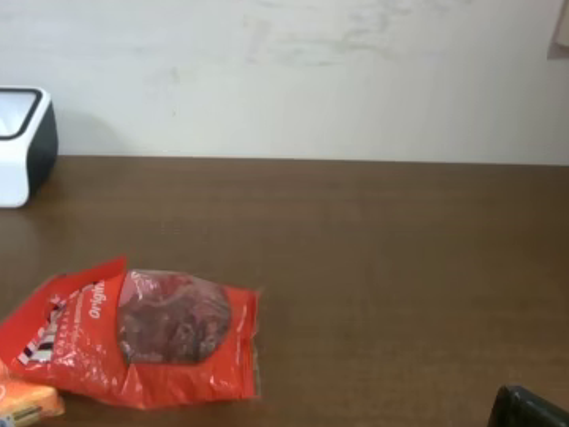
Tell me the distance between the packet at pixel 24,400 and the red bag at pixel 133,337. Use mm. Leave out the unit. 68
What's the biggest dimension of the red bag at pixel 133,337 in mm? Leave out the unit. 141
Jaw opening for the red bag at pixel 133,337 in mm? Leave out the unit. 86
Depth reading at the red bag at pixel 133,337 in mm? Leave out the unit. 308
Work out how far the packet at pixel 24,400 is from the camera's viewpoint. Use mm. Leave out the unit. 278
